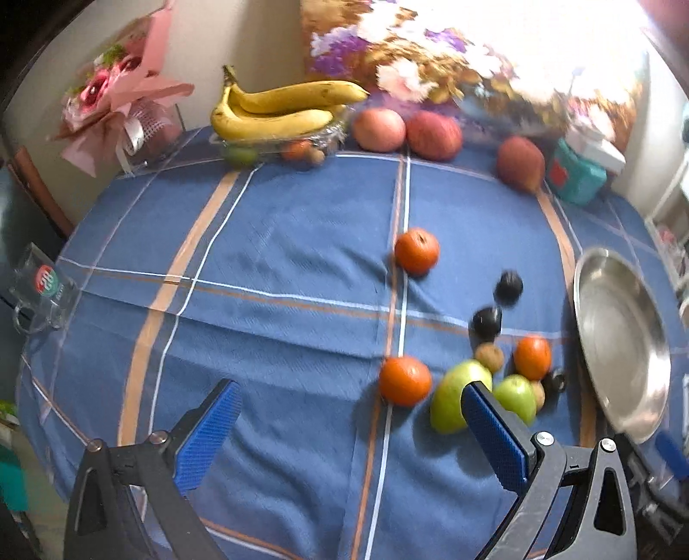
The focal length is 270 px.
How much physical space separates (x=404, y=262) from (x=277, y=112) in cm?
27.4

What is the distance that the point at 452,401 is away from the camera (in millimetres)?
154

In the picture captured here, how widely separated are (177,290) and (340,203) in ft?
0.645

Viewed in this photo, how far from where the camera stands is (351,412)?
17.9 centimetres

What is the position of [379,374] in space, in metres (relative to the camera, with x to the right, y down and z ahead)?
(0.021, 0.049, 0.174)

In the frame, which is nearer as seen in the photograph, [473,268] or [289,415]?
[289,415]

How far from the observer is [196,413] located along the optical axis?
0.077 metres

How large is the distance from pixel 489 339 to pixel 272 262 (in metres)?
0.207

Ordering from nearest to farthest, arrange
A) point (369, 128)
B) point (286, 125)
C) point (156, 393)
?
point (156, 393) → point (286, 125) → point (369, 128)

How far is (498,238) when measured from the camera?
0.818ft

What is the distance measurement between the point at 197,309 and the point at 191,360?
0.050 metres

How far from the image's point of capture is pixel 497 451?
71mm

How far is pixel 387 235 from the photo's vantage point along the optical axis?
0.251m

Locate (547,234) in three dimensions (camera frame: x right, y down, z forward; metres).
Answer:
(0.245, -0.084, 0.251)

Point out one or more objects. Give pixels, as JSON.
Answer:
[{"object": "pink bouquet", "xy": [116, 103]}, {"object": "glass mug", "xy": [43, 288]}]

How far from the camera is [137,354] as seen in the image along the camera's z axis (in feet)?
0.647

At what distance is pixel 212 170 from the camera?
0.327 m

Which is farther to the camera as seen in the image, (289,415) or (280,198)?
(280,198)
